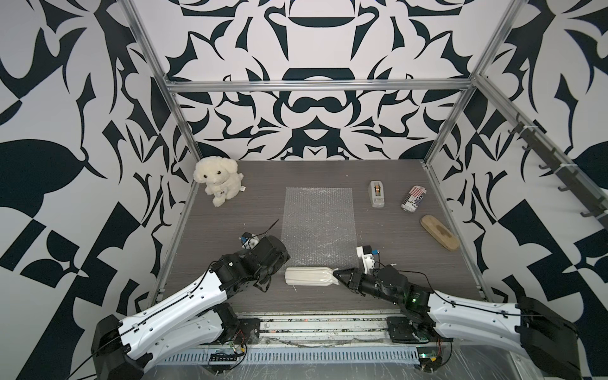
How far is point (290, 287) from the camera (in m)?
0.85
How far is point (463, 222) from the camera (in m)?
1.02
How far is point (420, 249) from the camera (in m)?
0.93
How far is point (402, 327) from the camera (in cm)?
75.6
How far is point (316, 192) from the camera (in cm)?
109.9
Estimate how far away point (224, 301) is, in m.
0.52
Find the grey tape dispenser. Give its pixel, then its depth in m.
(376, 189), 1.055 m
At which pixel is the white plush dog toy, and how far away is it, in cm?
(224, 181), 99.2 cm
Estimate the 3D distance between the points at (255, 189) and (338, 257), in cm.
48.5
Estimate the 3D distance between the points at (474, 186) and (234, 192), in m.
0.99
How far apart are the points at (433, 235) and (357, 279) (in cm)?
45.4
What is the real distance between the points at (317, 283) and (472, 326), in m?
0.43
